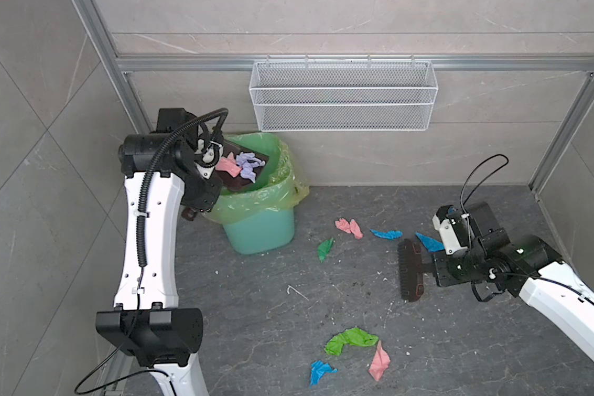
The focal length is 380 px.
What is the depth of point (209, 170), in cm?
69.1
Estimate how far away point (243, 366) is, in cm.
87.6
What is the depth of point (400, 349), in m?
0.902
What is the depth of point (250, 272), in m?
1.035
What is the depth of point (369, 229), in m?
1.124
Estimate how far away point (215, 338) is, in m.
0.919
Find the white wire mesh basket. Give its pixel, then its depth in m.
(282, 102), 0.955 m
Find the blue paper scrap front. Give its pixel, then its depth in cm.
(319, 368), 85.2 cm
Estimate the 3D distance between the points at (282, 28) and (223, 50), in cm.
15.6
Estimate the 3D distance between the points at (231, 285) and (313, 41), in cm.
64.6
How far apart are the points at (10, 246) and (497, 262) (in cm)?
80.4
